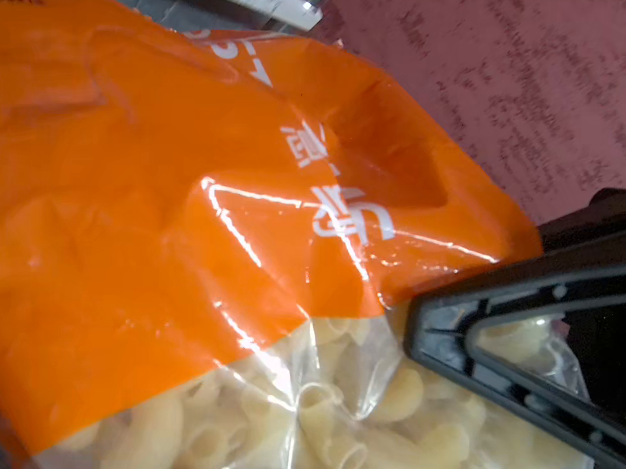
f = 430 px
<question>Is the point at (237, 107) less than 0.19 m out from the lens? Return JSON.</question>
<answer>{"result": true}</answer>
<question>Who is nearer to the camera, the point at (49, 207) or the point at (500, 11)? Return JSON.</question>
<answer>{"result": "point at (49, 207)"}</answer>
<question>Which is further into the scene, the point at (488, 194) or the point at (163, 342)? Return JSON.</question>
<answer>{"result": "point at (488, 194)"}</answer>
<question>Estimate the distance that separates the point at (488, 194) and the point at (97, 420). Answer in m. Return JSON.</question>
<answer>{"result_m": 0.136}</answer>
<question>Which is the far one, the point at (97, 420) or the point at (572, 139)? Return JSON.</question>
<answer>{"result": "point at (572, 139)"}</answer>
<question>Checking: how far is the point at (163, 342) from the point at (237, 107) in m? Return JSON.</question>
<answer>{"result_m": 0.060}</answer>
